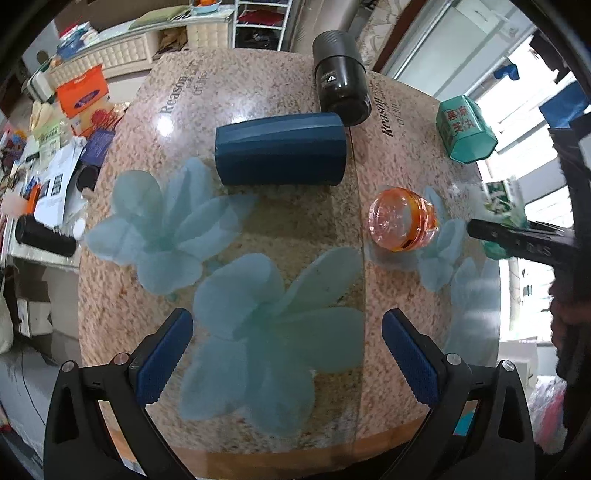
Find the distance between the black flask located at 342,87 and the camera. Report lengths in millimeters. Leave out the unit. -> 210
which one is more distant the round stone-pattern table located at 259,92 or the orange jelly cup located at 403,220 -> round stone-pattern table
Is the distance from the camera to the green hexagonal tin located at 465,129 smaller than the distance from the camera to the dark blue cup located at 281,153? -> no
Quick sanity check: point 296,372 more than 390 millimeters out from the camera? -> no
Please compute the straight-line distance between the round stone-pattern table located at 259,92 and the green hexagonal tin located at 465,129. Report lengths in millimeters. Leave out the unit. -> 324
